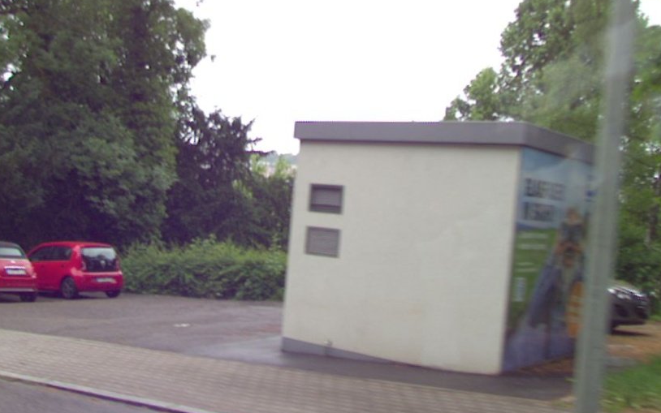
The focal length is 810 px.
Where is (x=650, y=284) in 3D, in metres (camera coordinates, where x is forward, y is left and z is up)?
(20.33, -7.43, -1.80)

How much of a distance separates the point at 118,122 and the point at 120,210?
4397 mm

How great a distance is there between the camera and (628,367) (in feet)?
35.6

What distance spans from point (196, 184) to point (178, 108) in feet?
12.8

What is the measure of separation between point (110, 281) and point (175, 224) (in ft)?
44.4

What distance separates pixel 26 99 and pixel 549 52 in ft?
91.9

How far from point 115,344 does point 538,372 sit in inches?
228

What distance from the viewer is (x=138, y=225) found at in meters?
29.8

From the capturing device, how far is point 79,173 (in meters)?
29.5

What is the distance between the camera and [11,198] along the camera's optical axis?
2294 cm

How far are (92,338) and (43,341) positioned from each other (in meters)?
0.74

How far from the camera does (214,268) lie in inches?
908

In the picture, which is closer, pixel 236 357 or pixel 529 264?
pixel 529 264

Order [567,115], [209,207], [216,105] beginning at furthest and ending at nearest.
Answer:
1. [216,105]
2. [209,207]
3. [567,115]

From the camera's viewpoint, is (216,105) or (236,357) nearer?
(236,357)

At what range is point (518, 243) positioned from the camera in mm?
9238

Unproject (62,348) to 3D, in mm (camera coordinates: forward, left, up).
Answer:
(11019, 3785, -1953)

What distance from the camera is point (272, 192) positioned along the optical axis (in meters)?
40.0

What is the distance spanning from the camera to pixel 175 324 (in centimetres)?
1455

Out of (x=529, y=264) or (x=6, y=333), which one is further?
(x=6, y=333)

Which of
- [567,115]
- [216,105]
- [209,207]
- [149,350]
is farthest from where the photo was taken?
[216,105]

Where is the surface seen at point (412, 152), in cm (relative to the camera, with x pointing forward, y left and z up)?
(997, -95, 63)

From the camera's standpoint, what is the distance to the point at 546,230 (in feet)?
32.5
